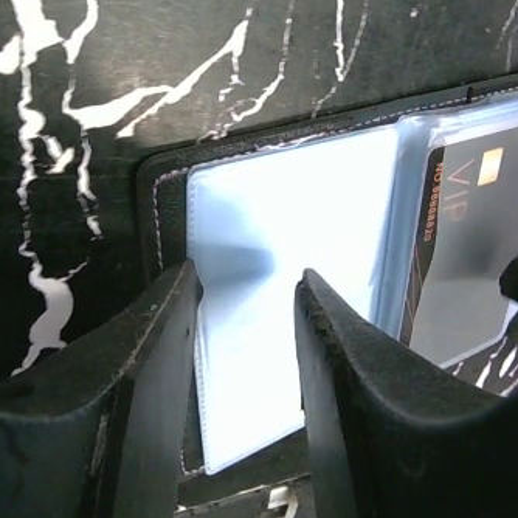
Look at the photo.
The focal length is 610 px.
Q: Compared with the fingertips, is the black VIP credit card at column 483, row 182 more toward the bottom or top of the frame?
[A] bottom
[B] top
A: [B]
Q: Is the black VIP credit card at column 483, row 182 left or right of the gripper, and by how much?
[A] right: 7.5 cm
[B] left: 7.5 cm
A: [A]
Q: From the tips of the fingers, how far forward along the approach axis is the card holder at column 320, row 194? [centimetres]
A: 2.4 cm
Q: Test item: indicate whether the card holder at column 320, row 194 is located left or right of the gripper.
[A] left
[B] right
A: [B]
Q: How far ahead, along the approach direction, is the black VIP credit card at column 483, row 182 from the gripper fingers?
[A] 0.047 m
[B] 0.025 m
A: [A]
